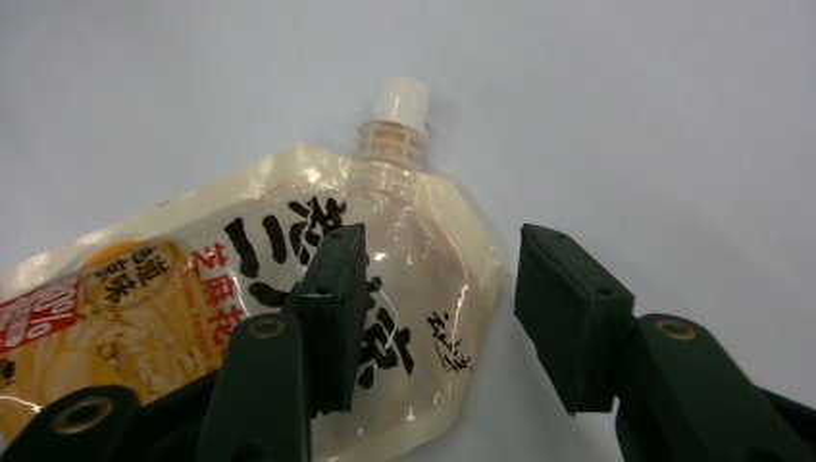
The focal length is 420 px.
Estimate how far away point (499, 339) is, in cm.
11.7
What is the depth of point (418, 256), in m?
0.118
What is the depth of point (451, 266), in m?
0.116
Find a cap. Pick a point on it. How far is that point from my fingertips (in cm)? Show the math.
Where the fingertips would meet: at (440, 255), depth ~ 11.2 cm
Cap: at (403, 95), depth ~ 12.7 cm
Forward = object depth - fingertip depth = 12.7 - 11.2 = 1.5 cm
Right of the fingertips ~ -1.0 cm
Down from the fingertips ~ -4.8 cm
Straight-line distance = sqrt(forward**2 + right**2 + down**2) = sqrt(1.5**2 + (-1.0)**2 + (-4.8)**2) = 5.1 cm
